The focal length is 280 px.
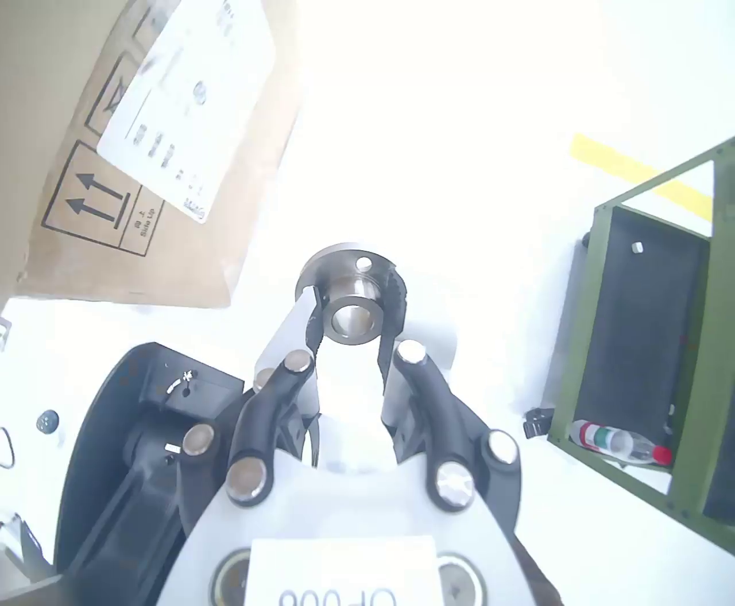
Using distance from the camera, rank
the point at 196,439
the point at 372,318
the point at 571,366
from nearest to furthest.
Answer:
the point at 196,439, the point at 372,318, the point at 571,366

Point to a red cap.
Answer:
(662, 456)

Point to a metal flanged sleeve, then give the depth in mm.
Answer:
[341,282], 124 mm

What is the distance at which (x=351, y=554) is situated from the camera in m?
0.05

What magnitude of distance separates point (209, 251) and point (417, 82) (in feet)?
0.81

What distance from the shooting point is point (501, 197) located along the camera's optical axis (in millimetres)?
240

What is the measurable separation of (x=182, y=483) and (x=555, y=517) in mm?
1139

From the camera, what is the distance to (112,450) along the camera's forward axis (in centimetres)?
55.5

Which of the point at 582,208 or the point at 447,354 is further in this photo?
the point at 582,208

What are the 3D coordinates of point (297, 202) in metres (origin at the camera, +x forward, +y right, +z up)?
(0.249, -0.051, 0.085)

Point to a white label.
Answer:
(184, 109)

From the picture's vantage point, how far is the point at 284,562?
1.83 inches

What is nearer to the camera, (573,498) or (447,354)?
(447,354)

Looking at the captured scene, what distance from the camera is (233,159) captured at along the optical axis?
0.18m

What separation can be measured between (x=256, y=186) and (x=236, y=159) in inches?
1.62

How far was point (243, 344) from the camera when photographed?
0.24 m

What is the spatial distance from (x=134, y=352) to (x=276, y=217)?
53.4 centimetres

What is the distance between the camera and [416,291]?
0.363 ft

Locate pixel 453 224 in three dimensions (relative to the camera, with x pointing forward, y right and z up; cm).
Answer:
(24.0, 8.8, 6.3)

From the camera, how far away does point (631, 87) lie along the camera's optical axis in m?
0.90
